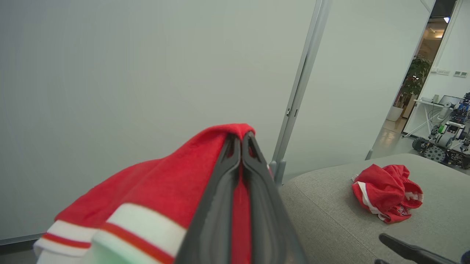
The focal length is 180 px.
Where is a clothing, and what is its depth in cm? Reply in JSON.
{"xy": [387, 193], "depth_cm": 37.7}
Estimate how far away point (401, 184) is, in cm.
38.4
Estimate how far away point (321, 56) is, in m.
0.746
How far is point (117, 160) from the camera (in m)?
0.511
